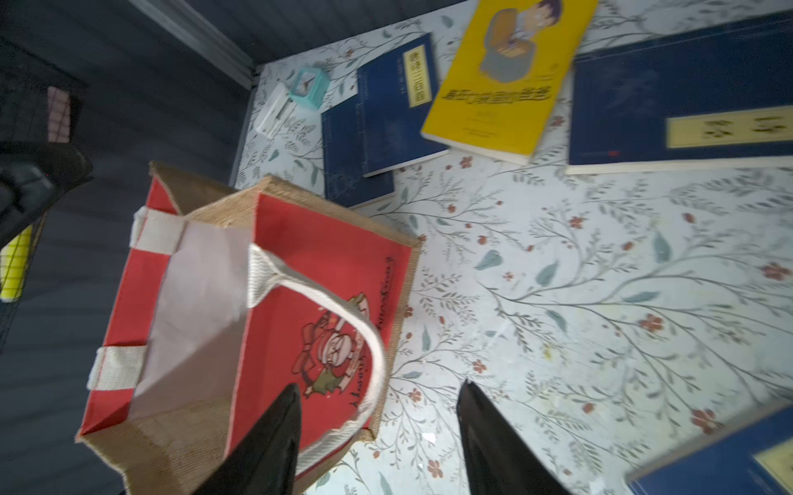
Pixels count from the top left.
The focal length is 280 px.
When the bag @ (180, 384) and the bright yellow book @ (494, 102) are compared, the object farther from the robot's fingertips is the bright yellow book.
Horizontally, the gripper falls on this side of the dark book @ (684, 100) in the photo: left
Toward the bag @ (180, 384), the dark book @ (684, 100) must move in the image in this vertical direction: down.
